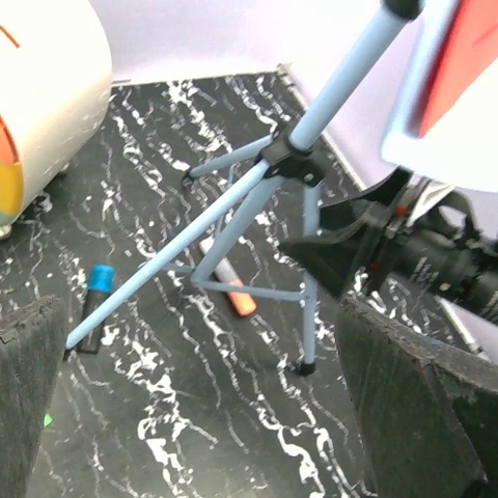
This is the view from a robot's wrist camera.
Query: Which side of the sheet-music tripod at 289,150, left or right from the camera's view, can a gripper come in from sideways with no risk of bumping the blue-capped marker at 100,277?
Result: right
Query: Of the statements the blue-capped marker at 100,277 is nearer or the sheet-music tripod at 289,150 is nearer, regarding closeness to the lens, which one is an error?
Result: the blue-capped marker is nearer
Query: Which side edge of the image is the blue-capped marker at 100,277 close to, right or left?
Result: left
